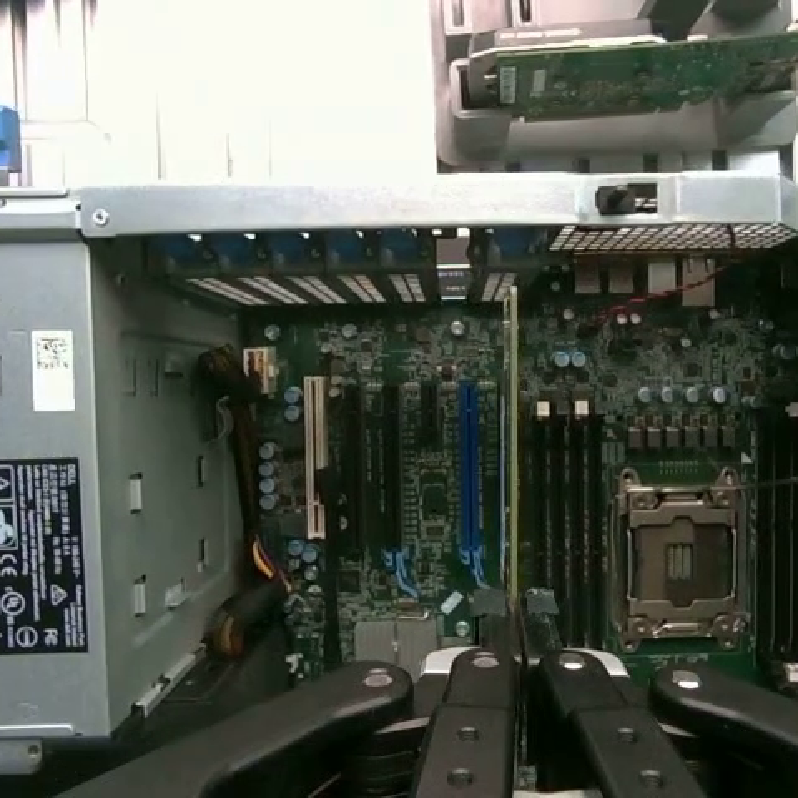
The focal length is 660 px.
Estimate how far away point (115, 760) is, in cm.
21.6
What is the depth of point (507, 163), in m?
0.37
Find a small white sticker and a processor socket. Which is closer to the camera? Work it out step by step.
Small white sticker: at (50, 344), depth ~ 21.0 cm
Processor socket: at (679, 549), depth ~ 36.0 cm
Compare the depths: 21.0 < 36.0
Answer: small white sticker
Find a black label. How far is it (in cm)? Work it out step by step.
Position in the image: (14, 577)
Opposite edges: (9, 460), (14, 651)
Span in the image = sqrt((14 - 9)**2 + (651 - 460)**2) = 191 px
Real span ~ 6.3 cm
Depth = focal length * real span / span in the image = 660 * 6.3 / 191 = 21.8 cm
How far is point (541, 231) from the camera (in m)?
0.25
